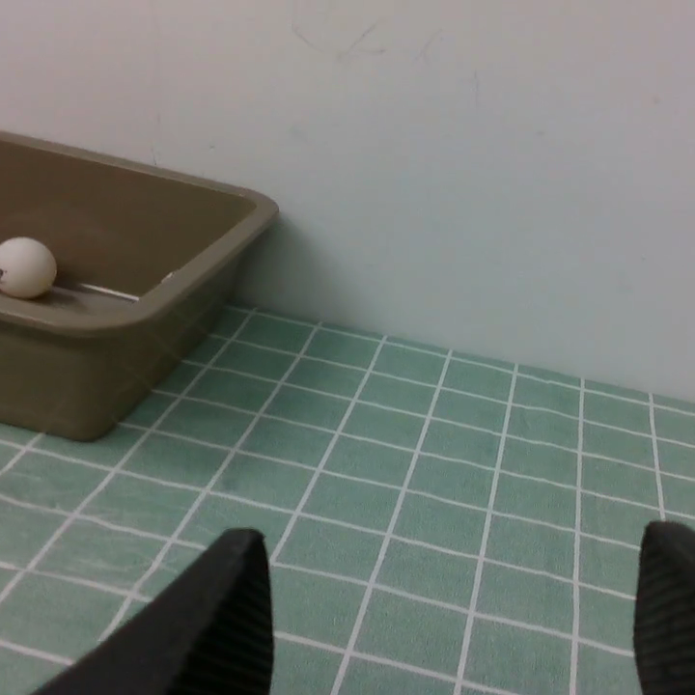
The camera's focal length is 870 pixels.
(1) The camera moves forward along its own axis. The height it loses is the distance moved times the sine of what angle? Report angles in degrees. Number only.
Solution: 28
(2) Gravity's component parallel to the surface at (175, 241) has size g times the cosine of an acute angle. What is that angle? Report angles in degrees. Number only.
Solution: 6
